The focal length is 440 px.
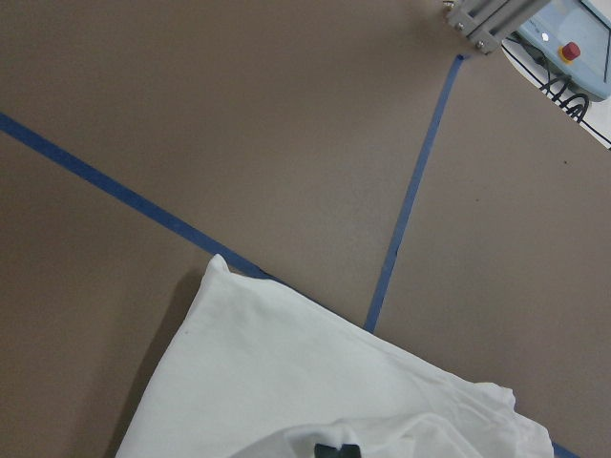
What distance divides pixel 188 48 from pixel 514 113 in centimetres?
37.9

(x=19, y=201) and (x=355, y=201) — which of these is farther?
(x=355, y=201)

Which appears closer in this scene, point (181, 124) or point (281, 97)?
point (181, 124)

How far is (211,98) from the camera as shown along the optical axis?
1.142ft

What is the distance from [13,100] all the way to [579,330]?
1.768ft

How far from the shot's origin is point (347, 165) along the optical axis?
389 millimetres

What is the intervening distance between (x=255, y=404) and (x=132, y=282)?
11.3 cm

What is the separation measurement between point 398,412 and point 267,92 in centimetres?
27.8

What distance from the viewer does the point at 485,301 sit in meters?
0.412

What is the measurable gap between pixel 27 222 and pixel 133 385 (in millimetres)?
116

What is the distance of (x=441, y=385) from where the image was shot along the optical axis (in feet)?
1.184

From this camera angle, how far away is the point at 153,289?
28.6 cm

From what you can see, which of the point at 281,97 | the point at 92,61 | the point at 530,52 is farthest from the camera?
the point at 530,52

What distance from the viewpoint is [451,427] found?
12.78 inches

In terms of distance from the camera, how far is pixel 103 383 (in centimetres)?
25.9

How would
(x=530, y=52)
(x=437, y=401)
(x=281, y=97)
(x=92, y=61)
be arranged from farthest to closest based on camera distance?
(x=530, y=52), (x=281, y=97), (x=437, y=401), (x=92, y=61)

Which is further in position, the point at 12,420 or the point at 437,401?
the point at 437,401

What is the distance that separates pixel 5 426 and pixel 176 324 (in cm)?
10.2

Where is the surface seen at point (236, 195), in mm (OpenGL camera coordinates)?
(-52, 27, -333)

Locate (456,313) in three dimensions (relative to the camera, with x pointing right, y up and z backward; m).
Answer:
(0.133, -0.072, -0.393)

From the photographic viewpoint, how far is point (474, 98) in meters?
0.497

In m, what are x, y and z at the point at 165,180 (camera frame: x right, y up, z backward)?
(-0.099, 0.036, -0.312)

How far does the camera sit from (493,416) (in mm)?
374
